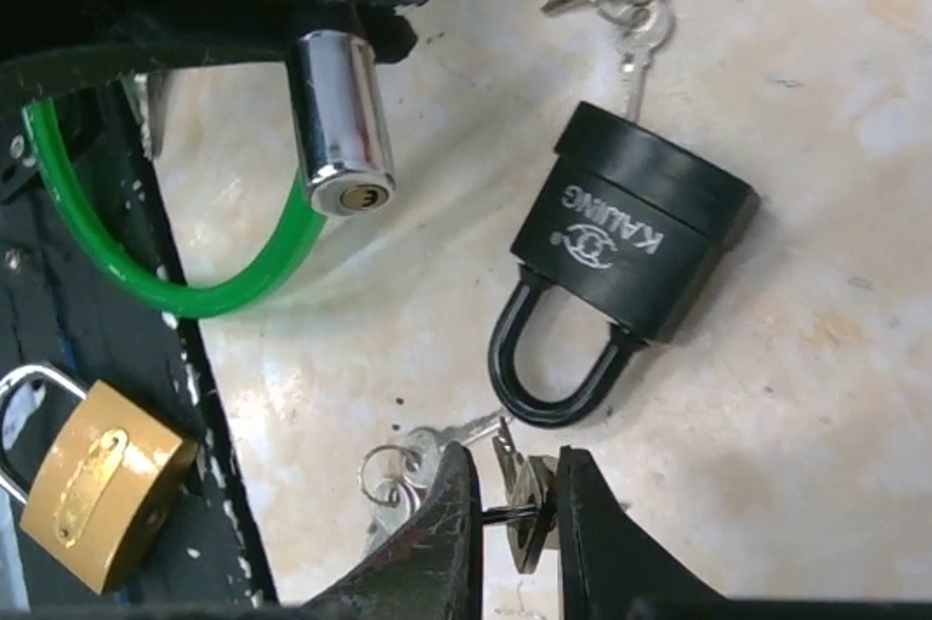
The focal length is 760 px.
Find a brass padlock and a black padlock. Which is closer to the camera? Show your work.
Brass padlock: pixel (119, 460), depth ≈ 28.1 cm
Black padlock: pixel (641, 213), depth ≈ 19.7 cm
Comparison: 19.7 < 28.1
Closer: black padlock
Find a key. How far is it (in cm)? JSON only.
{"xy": [641, 39], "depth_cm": 22.9}
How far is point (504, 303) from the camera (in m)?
0.24
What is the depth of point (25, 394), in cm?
32.9
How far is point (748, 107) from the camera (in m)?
0.21
